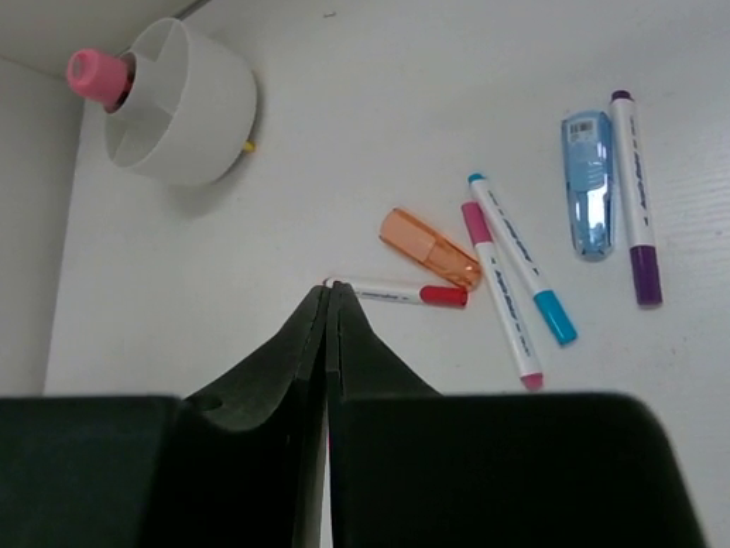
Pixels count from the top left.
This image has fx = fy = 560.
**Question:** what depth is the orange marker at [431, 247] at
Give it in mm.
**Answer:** That's 380mm.

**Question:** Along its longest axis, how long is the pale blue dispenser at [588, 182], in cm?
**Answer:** It's about 8.8cm long.

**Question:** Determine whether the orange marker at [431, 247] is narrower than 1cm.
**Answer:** No

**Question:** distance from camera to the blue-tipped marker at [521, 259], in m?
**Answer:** Approximately 0.340m.

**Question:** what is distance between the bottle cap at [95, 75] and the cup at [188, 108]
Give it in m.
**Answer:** The distance is about 0.083m.

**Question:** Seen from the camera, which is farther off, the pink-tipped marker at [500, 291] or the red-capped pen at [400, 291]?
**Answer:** The red-capped pen is the more distant one.

